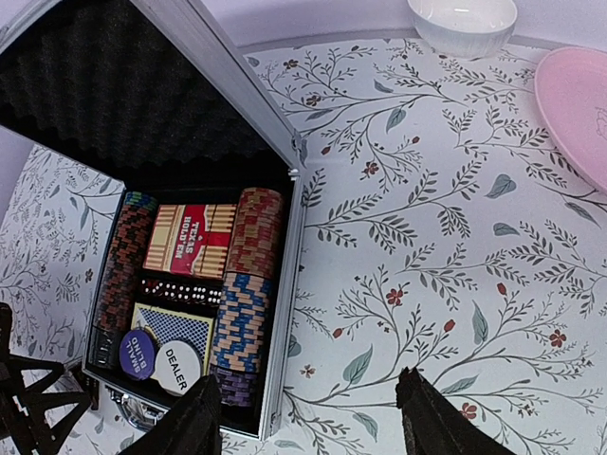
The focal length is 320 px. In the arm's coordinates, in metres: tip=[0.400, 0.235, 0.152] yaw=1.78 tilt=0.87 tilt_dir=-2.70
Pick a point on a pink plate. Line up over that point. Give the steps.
Pink plate: at (557, 85)
Where the gripper would land: (360, 369)
Offset right in the image ≈ 0.233 m
Offset up in the image ≈ 0.232 m
Image right, in the arm's axes = (cos(yaw), sin(yaw)) = (cos(1.78), sin(1.78)) = (-0.208, 0.978)
Image up, in the arm's axes = (-sin(yaw), cos(yaw)) = (-0.978, -0.208)
Move = offset right × image right + offset up × image up = 0.233 × (-0.208, 0.978) + 0.232 × (-0.978, -0.208) = (-0.275, 0.180) m
New position = tip + move = (0.400, 0.235) + (-0.275, 0.180) = (0.125, 0.415) m
Distance to move = √((-0.275)² + 0.180²) = 0.329 m
Lined up to begin with (within 0.02 m)? 0.329 ≥ 0.02, so no
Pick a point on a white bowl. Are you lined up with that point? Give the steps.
White bowl: at (450, 33)
Where the gripper would land: (360, 369)
Offset right in the image ≈ 0.117 m
Offset up in the image ≈ 0.263 m
Image right, in the arm's axes = (cos(yaw), sin(yaw)) = (cos(1.78), sin(1.78)) = (-0.208, 0.978)
Image up, in the arm's axes = (-sin(yaw), cos(yaw)) = (-0.978, -0.208)
Move = offset right × image right + offset up × image up = 0.117 × (-0.208, 0.978) + 0.263 × (-0.978, -0.208) = (-0.282, 0.060) m
New position = tip + move = (0.400, 0.235) + (-0.282, 0.060) = (0.118, 0.295) m
Distance to move = √((-0.282)² + 0.060²) = 0.288 m
Lined up (within 0.02 m)? 0.288 ≥ 0.02, so no
